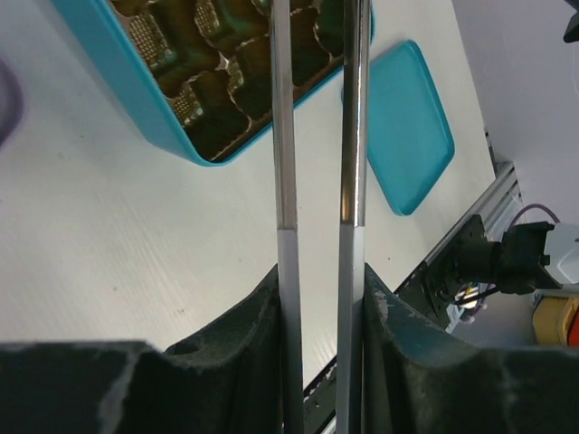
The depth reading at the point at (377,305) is 9.6 cm.
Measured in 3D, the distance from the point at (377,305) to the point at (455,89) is 61.5 cm.
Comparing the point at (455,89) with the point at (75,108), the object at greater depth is the point at (455,89).
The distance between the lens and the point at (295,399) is 10.7 cm.
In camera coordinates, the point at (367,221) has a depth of 45.9 cm.
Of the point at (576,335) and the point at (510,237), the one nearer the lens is the point at (510,237).
